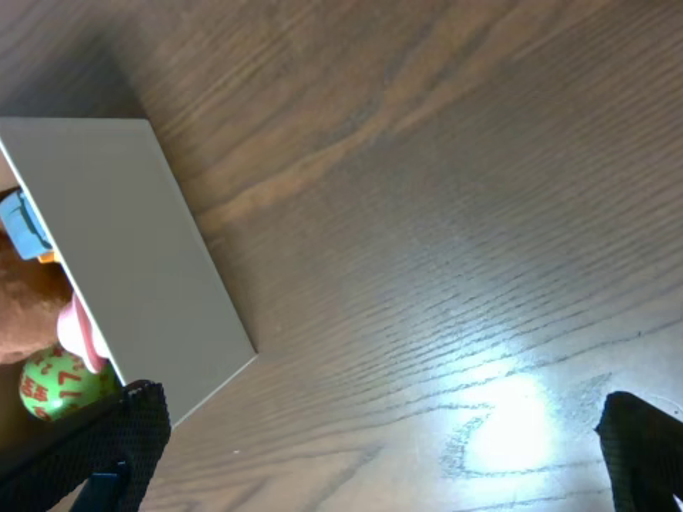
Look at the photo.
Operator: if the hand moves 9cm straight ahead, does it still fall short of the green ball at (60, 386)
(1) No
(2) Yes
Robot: 2
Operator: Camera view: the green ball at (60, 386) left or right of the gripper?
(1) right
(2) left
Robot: 2
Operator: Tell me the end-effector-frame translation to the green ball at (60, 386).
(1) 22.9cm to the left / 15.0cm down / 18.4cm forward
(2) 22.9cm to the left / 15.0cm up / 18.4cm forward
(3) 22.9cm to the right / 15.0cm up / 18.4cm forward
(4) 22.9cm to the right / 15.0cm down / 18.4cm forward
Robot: 1
